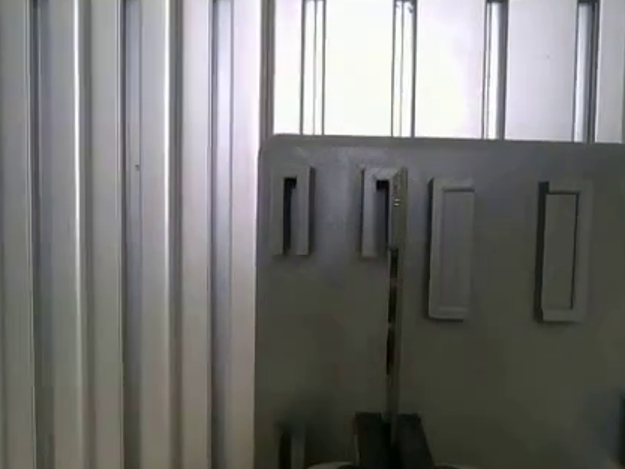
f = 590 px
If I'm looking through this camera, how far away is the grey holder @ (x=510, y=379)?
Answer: 9.8 inches.
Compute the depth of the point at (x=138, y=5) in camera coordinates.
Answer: 10.5 inches.
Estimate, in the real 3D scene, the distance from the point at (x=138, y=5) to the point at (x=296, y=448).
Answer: 8.0 inches.
